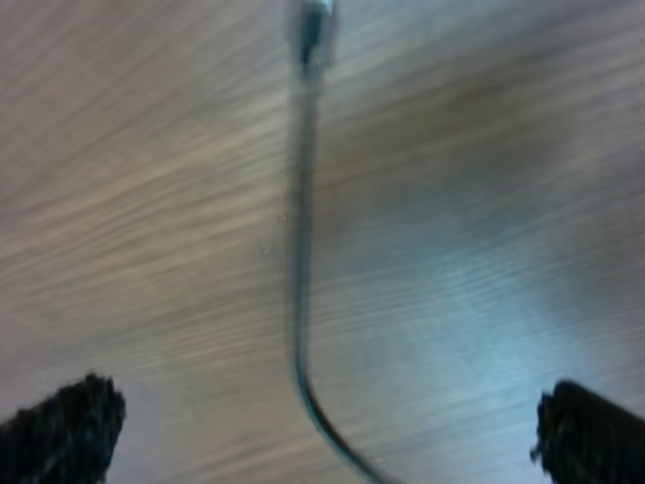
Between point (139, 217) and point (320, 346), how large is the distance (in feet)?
0.344

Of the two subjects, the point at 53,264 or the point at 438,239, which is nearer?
the point at 438,239

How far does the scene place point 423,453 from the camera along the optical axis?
0.222 meters

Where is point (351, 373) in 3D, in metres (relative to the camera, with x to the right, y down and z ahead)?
(0.014, 0.064, 0.213)

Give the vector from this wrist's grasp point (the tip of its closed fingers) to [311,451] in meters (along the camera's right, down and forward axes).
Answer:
(-0.010, 0.081, 0.146)

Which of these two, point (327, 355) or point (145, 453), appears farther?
point (145, 453)

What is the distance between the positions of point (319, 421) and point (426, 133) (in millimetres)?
157

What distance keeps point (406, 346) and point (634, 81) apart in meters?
0.133

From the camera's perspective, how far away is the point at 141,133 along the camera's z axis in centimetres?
18.9

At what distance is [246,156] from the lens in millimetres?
181

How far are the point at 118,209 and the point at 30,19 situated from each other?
84 millimetres

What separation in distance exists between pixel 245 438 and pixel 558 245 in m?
0.194

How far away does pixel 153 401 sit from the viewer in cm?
25.6

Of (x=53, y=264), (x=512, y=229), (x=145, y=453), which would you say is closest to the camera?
(x=512, y=229)

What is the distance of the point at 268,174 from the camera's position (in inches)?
7.15

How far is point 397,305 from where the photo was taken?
0.191 m

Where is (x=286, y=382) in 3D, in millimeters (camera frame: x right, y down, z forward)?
(-18, 72, 225)

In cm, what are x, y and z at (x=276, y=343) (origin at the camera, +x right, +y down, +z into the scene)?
(-2.3, 5.0, 21.7)

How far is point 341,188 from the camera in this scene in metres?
0.177

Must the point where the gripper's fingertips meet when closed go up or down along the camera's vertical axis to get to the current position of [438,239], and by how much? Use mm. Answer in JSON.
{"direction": "up", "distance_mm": 35}

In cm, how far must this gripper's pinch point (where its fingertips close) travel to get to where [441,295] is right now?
10.2

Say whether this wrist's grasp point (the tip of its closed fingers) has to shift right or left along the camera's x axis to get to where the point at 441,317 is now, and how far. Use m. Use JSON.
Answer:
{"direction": "right", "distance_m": 0.049}

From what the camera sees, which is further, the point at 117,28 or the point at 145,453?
the point at 145,453

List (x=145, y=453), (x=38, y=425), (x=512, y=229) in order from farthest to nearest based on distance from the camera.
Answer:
(x=145, y=453) → (x=512, y=229) → (x=38, y=425)

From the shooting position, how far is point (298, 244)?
19.1 centimetres

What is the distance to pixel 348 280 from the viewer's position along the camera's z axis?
0.192 meters

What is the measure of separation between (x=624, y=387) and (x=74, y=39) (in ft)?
0.892
